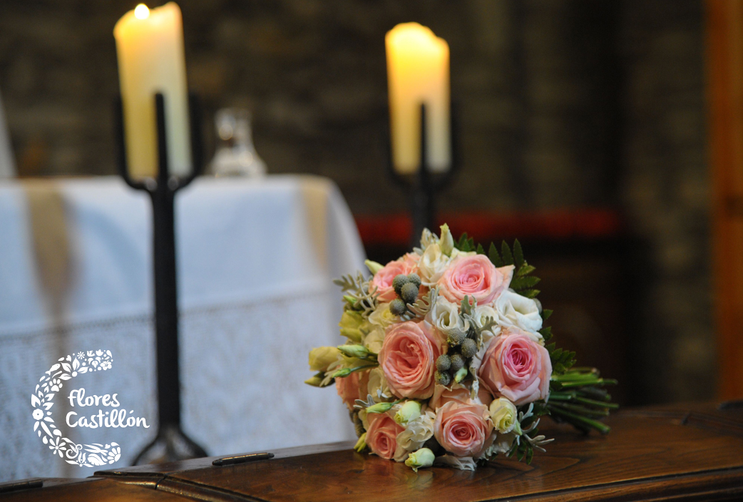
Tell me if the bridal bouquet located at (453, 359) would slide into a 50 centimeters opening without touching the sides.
Yep.

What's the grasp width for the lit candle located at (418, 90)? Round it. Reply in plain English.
The width across the lit candle located at (418, 90) works out to 9 centimeters.

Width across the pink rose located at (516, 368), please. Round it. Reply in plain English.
The real width of the pink rose located at (516, 368) is roughly 7 centimeters.

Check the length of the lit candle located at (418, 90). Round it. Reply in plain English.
The span of the lit candle located at (418, 90) along its longest direction is 23 centimeters.

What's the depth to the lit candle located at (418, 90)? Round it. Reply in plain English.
The depth at the lit candle located at (418, 90) is 179 centimeters.

